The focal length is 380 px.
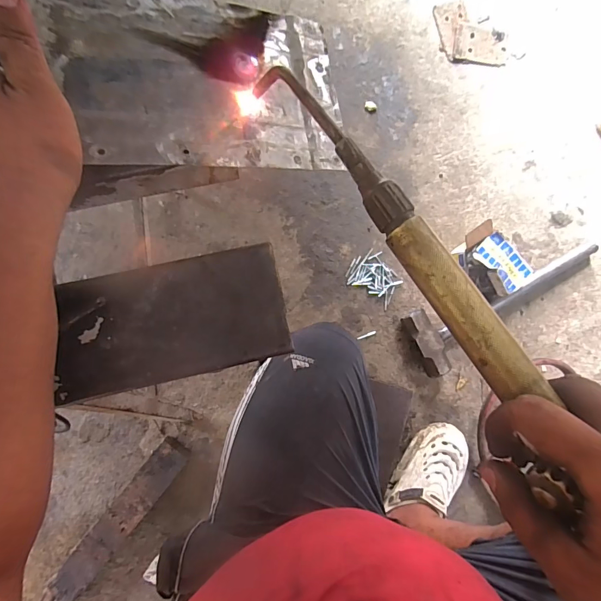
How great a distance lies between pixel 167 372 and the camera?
313 mm

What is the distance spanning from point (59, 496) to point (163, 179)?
2.428 feet

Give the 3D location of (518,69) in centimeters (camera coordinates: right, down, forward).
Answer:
(50.4, -53.2, 90.4)

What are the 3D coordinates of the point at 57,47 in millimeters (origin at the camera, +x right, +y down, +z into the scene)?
(-191, -198, 307)

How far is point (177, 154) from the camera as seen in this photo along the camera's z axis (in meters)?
0.31

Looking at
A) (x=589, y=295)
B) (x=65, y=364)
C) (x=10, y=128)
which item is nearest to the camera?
(x=10, y=128)

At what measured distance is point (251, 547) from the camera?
1.281ft

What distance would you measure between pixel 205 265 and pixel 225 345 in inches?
2.74

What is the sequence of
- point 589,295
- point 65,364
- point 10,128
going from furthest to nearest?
point 589,295
point 65,364
point 10,128

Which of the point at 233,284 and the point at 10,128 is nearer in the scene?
the point at 10,128

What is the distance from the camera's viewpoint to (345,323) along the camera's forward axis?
84.3 centimetres

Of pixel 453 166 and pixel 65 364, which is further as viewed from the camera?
pixel 453 166

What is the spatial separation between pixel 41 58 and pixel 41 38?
3.47 inches

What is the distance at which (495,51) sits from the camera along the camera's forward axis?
902mm

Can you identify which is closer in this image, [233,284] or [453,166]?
[233,284]

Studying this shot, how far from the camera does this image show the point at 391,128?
2.907ft

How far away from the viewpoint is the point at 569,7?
92.0 cm

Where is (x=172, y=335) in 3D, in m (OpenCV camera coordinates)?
(-0.107, 0.030, 0.313)

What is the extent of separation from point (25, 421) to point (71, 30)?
0.995 ft

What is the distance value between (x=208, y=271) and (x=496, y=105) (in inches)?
35.13

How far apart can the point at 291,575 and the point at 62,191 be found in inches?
13.68

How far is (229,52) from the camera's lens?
348 mm

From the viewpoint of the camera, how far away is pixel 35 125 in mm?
240
